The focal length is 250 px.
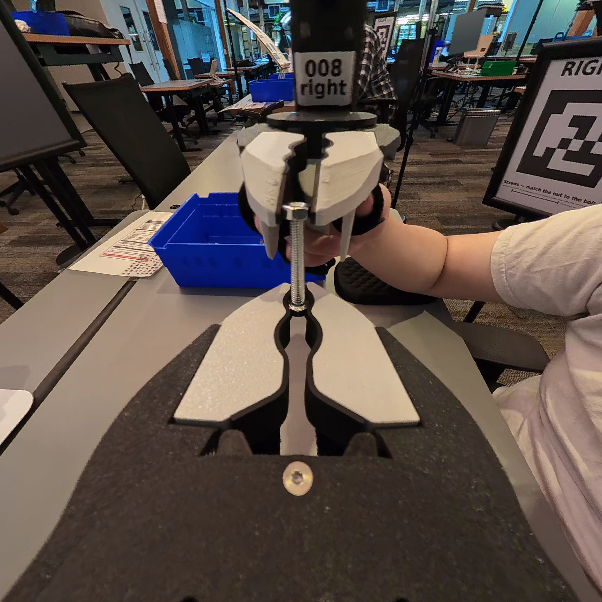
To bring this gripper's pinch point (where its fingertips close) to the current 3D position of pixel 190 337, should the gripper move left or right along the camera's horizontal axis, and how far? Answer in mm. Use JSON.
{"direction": "left", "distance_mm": 173}

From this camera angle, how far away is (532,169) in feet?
1.891

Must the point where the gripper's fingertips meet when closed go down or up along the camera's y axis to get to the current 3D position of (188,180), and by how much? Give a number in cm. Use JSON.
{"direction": "up", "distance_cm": 47.3}

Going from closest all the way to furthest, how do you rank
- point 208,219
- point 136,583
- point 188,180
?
point 136,583
point 208,219
point 188,180

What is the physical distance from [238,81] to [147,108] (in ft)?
15.664

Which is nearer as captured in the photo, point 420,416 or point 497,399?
point 420,416

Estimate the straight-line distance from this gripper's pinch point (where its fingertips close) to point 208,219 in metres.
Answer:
0.525

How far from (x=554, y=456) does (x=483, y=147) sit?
4488mm

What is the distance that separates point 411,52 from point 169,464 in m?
2.668

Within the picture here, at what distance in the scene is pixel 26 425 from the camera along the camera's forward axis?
12.07 inches

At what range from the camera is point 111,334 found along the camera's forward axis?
0.405m

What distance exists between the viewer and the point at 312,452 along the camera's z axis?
0.913 ft

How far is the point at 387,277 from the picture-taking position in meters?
0.384

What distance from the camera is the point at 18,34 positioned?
0.585 m

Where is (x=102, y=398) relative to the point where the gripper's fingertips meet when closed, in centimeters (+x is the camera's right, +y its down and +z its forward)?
(-25.8, 13.5, 18.5)

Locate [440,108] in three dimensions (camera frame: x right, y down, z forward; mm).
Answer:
(2286, -3160, 4143)

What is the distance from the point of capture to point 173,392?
7.0 cm

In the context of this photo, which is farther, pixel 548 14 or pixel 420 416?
pixel 548 14

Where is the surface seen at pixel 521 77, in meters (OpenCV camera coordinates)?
(2.763, -2.798, 3.163)

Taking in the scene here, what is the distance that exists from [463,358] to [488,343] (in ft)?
0.633

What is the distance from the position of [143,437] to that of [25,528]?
0.339 metres

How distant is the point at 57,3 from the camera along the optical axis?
15.633 feet

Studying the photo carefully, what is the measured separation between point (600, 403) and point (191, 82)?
5.381 metres

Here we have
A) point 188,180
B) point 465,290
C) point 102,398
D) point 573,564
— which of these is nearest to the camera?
point 573,564

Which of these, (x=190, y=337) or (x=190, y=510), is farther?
(x=190, y=337)

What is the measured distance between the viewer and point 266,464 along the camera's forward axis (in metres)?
0.051

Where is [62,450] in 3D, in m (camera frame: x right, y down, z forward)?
(-0.269, 0.169, 0.285)
